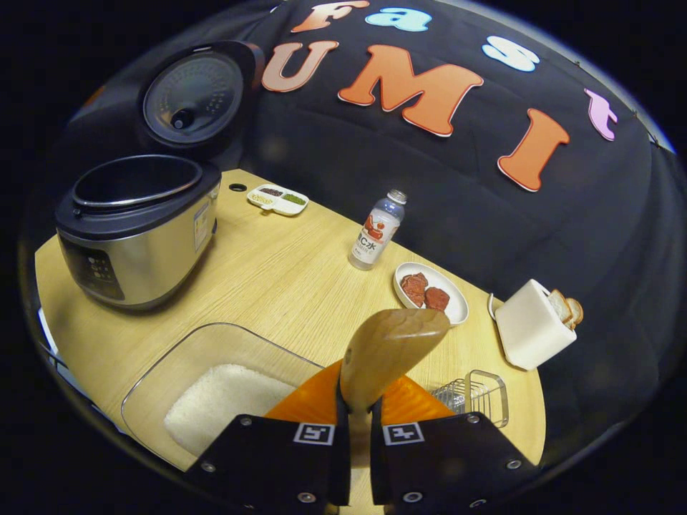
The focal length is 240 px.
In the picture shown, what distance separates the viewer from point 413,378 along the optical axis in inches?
11.68

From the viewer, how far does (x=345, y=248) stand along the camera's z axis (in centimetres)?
55.6

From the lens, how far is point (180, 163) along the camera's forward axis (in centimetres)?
25.9

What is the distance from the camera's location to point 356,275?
1.578 feet

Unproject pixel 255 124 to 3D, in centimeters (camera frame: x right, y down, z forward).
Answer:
(-33.4, -55.7, 66.8)

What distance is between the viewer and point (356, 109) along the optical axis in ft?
1.812

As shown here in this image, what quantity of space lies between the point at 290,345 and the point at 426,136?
65.3 centimetres

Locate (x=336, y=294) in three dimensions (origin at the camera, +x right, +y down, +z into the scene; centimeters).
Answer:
(-1.3, 7.5, 40.8)

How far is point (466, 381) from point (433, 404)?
0.175 metres

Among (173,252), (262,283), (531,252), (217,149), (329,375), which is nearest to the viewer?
(329,375)

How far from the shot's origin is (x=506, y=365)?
0.371 m

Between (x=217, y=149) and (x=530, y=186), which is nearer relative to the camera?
(x=217, y=149)

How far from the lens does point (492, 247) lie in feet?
2.035

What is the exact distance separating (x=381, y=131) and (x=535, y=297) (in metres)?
0.652

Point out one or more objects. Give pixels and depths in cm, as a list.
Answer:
- table (269, 279): 37.8 cm

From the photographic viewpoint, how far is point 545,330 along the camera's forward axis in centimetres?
31.3

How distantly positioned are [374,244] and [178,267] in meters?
0.351

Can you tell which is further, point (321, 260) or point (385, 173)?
point (385, 173)
